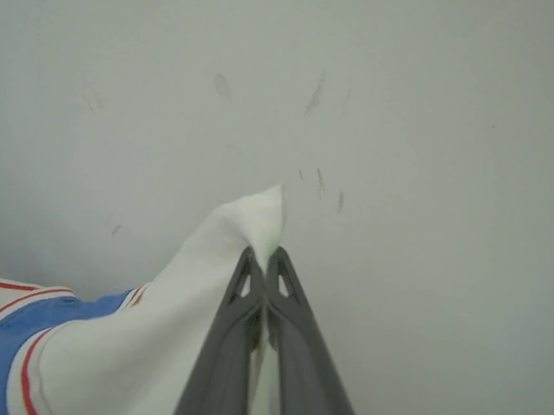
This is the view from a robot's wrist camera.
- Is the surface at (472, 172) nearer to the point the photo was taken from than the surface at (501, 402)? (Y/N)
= Y
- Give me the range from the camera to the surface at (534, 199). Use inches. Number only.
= 8.3
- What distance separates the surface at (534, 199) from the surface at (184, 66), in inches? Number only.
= 9.7
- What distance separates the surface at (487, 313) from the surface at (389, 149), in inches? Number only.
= 5.8
